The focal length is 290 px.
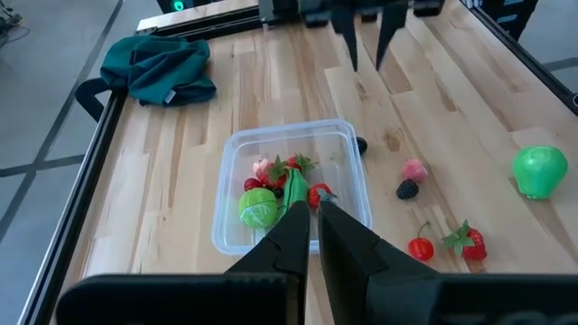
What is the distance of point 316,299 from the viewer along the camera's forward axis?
313 millimetres

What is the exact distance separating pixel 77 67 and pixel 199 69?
2523 millimetres

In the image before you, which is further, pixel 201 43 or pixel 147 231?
pixel 201 43

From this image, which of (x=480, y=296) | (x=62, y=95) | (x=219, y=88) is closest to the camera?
(x=480, y=296)

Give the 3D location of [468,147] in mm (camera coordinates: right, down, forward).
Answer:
(238, -23, 391)

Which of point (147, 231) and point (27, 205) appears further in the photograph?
point (27, 205)

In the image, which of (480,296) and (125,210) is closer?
(480,296)

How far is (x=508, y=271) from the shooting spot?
30.0 centimetres

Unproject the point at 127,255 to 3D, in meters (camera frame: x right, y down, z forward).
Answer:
(-0.212, 0.117, 0.376)

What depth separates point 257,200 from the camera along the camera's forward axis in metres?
0.356

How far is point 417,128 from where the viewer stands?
0.421m

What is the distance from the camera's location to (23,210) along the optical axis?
159.0cm

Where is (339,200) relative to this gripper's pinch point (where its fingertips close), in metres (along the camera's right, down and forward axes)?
(0.051, 0.027, 0.263)

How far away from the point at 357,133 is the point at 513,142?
205 millimetres

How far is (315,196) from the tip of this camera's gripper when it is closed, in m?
0.249

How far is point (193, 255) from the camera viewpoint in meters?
0.363

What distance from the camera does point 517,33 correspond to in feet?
2.660

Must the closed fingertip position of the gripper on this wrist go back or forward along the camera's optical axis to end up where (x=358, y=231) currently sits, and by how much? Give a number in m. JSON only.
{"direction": "back", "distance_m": 0.030}

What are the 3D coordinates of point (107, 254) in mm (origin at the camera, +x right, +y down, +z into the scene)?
(-242, 118, 382)

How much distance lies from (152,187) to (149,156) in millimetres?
65

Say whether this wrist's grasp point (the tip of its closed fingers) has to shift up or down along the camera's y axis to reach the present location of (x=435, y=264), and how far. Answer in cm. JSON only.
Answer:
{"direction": "down", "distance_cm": 8.9}

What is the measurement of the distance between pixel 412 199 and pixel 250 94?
1.097ft

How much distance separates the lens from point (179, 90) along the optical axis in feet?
1.724

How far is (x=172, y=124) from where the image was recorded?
0.512m

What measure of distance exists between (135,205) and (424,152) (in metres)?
0.416

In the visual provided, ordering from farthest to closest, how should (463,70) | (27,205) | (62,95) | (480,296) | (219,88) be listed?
(62,95) → (27,205) → (219,88) → (463,70) → (480,296)

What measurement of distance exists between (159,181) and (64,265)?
158mm
